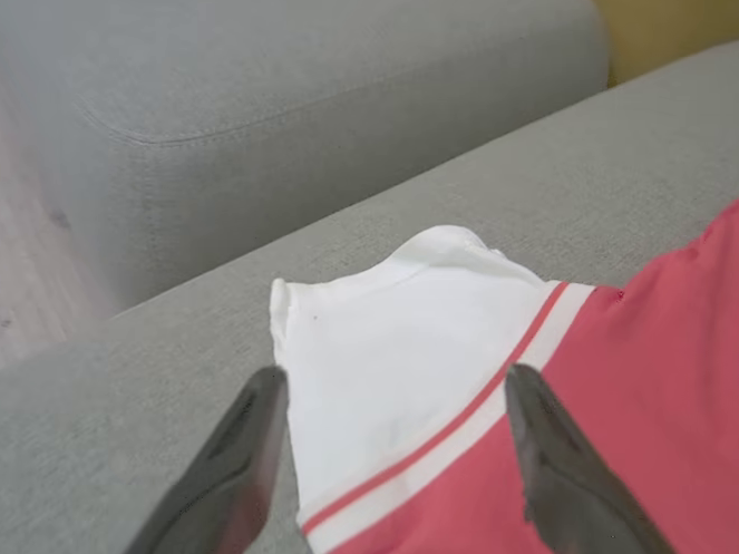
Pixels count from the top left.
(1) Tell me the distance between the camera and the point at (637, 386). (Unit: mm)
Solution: Around 206 mm.
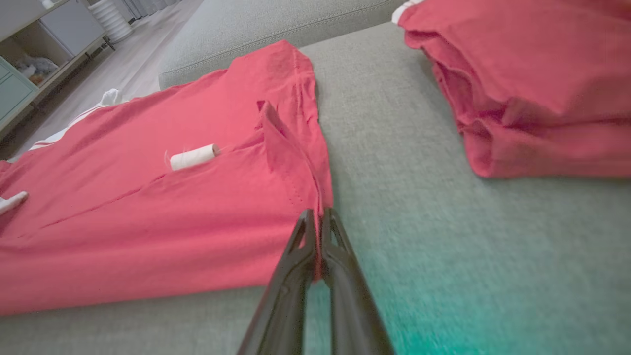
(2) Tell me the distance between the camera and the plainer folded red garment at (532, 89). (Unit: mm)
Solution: Around 97 mm.
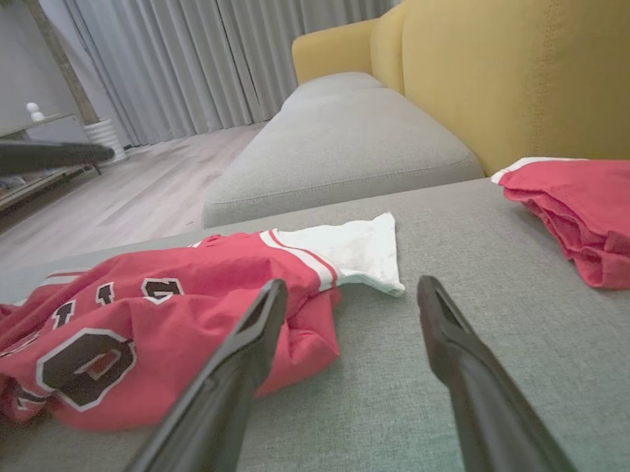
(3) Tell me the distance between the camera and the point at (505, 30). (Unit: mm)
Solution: Around 497 mm.
